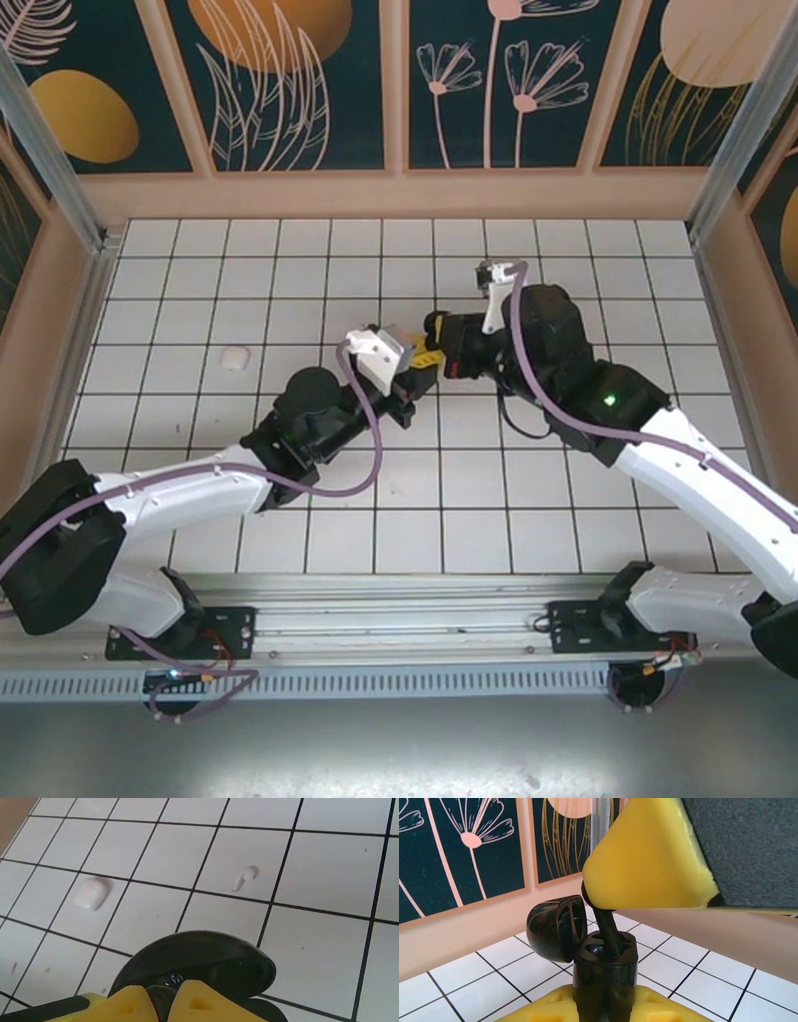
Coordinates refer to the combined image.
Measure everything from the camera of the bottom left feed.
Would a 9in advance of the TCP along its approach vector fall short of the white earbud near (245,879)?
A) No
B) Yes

B)

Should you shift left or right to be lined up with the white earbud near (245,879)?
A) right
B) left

A)

